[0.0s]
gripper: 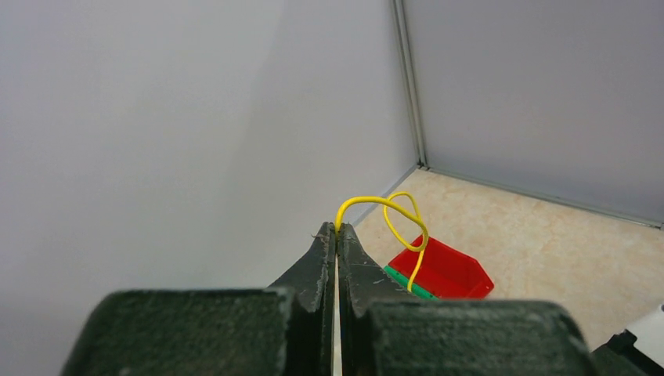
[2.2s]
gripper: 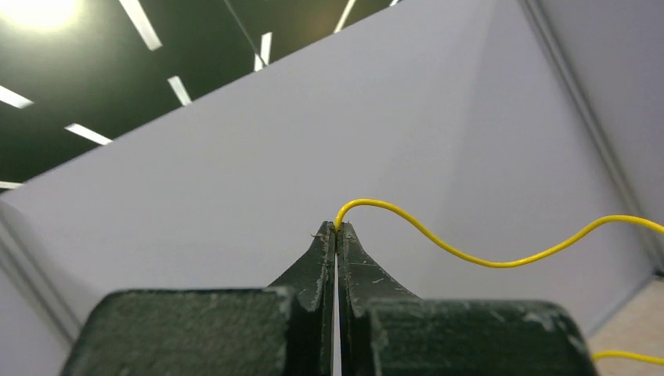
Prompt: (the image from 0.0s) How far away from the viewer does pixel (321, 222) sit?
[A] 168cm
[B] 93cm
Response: [B]

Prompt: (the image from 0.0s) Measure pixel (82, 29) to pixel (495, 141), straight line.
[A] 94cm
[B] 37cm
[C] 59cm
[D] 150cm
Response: [A]

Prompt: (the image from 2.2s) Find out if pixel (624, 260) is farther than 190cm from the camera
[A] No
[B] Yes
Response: [A]

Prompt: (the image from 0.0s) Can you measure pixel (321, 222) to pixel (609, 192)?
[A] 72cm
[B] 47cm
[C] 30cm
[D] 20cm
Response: [A]

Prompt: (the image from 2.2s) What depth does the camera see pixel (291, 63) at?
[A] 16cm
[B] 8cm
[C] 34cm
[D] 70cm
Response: [D]

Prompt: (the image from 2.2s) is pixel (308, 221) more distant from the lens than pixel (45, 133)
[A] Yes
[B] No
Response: [B]

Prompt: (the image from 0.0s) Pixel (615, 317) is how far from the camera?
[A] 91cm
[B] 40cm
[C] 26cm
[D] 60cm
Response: [D]

